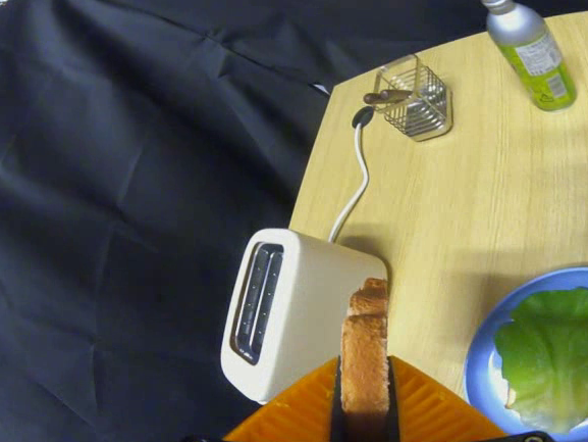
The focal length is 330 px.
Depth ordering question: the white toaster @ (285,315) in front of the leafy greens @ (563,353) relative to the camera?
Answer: No.
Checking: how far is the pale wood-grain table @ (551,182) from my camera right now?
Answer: The photo places the pale wood-grain table @ (551,182) at a depth of 11.0 inches.
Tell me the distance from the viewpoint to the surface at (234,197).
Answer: The surface at (234,197) lies at roughly 36.5 inches from the camera.
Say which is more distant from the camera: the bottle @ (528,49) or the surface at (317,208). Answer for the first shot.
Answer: Checking the bottle @ (528,49) against the surface at (317,208), the farther from the camera turns out to be the surface at (317,208).
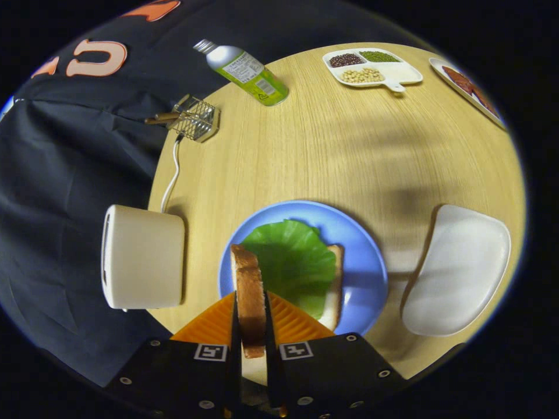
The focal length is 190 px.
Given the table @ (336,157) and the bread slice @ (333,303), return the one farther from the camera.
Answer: Between the table @ (336,157) and the bread slice @ (333,303), the greater distance from the camera belongs to the table.
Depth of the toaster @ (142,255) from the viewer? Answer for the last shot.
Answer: The toaster @ (142,255) sits 10.1 inches from the camera.
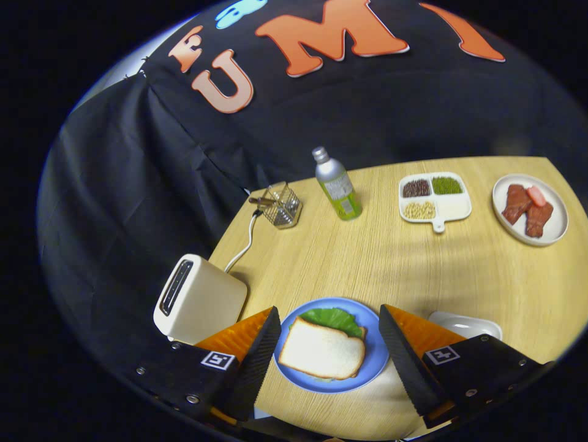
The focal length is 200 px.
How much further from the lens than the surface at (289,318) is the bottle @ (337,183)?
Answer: With the surface at (289,318) set to zero depth, the bottle @ (337,183) sits at 2.4 inches.
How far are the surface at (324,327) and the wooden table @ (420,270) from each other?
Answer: The Euclidean distance from the surface at (324,327) to the wooden table @ (420,270) measures 7.7 inches.
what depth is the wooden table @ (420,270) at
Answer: Seen from the camera, the wooden table @ (420,270) lies at a depth of 11.0 inches.
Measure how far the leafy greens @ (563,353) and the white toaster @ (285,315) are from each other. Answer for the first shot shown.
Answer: Measured point to point, the leafy greens @ (563,353) and the white toaster @ (285,315) are 10.3 inches apart.
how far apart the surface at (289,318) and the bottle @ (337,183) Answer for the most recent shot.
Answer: As the crow flies, the surface at (289,318) to the bottle @ (337,183) is 12.0 inches.
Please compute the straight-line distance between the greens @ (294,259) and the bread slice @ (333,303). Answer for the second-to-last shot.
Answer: The greens @ (294,259) and the bread slice @ (333,303) are 2.7 inches apart.
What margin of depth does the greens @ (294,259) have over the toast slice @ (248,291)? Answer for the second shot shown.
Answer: From the viewpoint, the greens @ (294,259) are farther than the toast slice @ (248,291) by approximately 3.7 inches.
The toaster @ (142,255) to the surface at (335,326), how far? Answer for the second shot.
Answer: The Euclidean distance from the toaster @ (142,255) to the surface at (335,326) measures 12.4 inches.
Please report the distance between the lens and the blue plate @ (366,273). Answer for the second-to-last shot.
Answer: The photo places the blue plate @ (366,273) at a depth of 6.2 inches.
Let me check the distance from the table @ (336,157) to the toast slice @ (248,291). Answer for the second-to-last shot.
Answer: The distance of the table @ (336,157) from the toast slice @ (248,291) is about 7.8 inches.
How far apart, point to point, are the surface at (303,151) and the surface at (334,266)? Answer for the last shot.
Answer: The straight-line distance between the surface at (303,151) and the surface at (334,266) is 20.7 inches.
